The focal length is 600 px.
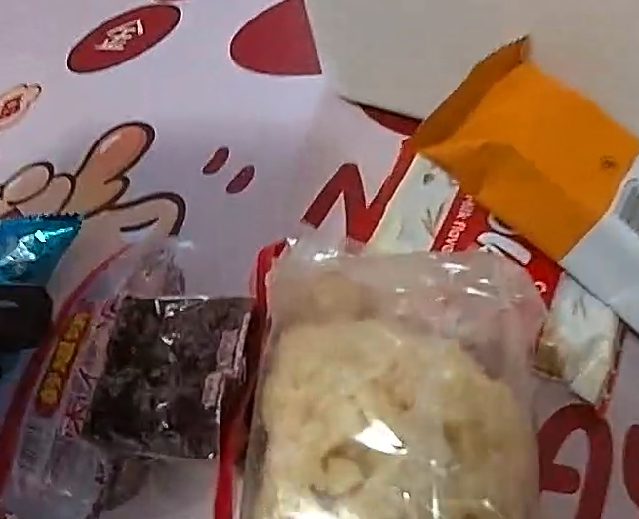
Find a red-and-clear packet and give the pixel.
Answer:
(56, 398)

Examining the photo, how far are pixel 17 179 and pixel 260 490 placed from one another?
177 mm

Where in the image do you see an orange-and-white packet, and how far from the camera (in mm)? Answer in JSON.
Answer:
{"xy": [623, 194], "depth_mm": 125}

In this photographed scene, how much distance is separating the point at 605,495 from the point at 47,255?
170 millimetres

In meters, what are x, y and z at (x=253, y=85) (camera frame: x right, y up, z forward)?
(-0.027, 0.070, 0.230)

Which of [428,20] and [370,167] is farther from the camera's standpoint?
[370,167]

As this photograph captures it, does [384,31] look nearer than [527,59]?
No

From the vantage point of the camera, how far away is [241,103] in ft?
0.733

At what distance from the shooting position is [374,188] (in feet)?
0.611

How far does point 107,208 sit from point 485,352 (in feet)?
0.464

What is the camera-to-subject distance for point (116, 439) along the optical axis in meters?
0.128

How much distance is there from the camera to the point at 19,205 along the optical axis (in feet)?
0.683

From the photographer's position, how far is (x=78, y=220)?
0.180 metres

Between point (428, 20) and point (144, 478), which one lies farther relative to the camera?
point (428, 20)

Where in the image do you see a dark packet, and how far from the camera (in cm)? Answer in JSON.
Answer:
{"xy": [175, 369], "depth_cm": 12.9}

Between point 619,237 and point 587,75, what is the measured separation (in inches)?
2.10

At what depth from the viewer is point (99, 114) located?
235mm

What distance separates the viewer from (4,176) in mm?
222

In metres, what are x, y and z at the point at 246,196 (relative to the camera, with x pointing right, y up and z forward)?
(-0.023, 0.021, 0.191)

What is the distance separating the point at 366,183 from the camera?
18.8 cm
